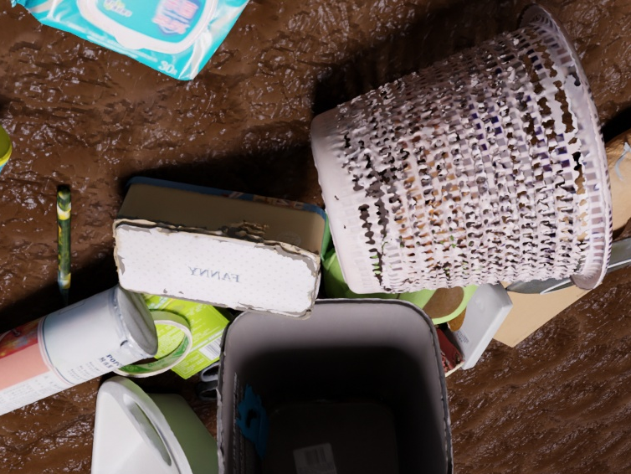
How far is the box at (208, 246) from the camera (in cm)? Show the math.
Opposite edges: (112, 224), (321, 259)
True size ≈ 17.4 cm
Size in the image = √((321 - 112)² + (259 - 224)²) = 212 px
Focal length ≈ 770 px
Depth = focal length × true size / size in the image = 770 × 17.4 / 212 = 63.2 cm
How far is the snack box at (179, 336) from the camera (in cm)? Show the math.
Opposite edges: (116, 373), (228, 320)
True size ≈ 12.2 cm
Size in the image = √((228 - 116)² + (373 - 320)²) = 124 px
Depth = focal length × true size / size in the image = 770 × 12.2 / 124 = 75.8 cm
